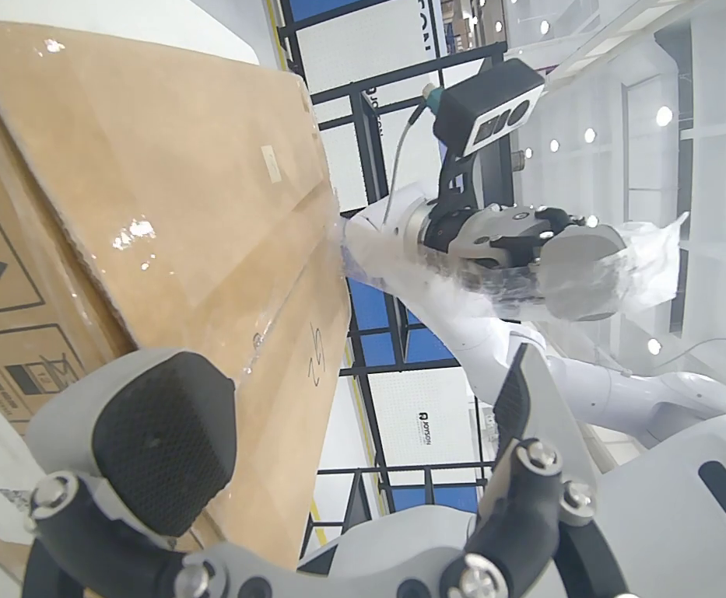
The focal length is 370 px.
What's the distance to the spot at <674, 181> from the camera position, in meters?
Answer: 4.230 meters
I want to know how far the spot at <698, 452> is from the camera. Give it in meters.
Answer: 0.383 meters
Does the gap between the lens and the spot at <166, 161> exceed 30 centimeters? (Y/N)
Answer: N
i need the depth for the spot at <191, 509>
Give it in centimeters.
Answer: 7.5 centimeters
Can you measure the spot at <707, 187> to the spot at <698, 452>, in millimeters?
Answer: 5072 millimeters
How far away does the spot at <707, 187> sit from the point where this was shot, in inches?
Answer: 158.7 inches
